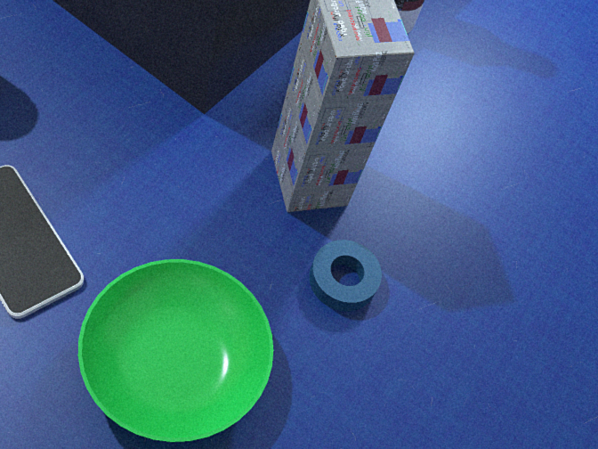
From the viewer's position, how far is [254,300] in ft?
2.27

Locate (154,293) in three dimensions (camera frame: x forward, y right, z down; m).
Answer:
(0.702, -0.126, 0.060)

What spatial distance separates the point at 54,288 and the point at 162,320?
0.319 ft

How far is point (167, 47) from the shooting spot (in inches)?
31.20

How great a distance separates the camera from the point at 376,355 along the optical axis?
2.389 feet

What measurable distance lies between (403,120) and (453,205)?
112 millimetres

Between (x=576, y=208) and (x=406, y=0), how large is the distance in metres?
0.29

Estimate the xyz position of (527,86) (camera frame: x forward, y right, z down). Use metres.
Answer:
(0.933, 0.261, -0.158)

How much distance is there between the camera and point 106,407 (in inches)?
24.57

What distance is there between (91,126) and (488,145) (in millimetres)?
418

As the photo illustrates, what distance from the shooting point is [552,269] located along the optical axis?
810 millimetres

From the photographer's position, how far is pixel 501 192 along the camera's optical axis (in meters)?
0.85

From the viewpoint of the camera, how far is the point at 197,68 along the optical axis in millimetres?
783

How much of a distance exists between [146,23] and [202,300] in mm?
283

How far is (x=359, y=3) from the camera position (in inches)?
24.93

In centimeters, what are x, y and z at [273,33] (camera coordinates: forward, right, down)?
(84.8, -2.7, -20.0)

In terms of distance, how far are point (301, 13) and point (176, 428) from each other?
18.41 inches

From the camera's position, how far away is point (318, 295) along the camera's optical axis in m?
0.74
